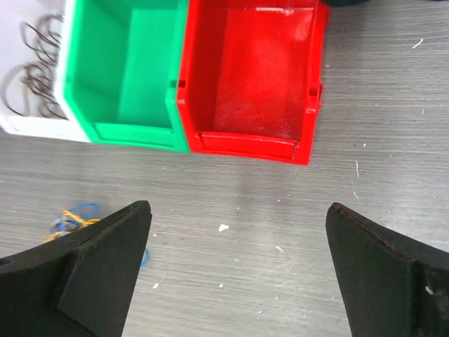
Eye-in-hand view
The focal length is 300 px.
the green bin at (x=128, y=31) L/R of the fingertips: Left
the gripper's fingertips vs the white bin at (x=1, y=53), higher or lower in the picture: Lower
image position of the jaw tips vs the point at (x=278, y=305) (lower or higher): Higher
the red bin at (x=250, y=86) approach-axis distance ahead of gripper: 8 inches
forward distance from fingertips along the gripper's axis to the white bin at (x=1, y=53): 9 inches
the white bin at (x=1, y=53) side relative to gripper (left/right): Left
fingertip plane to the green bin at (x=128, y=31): 11 inches
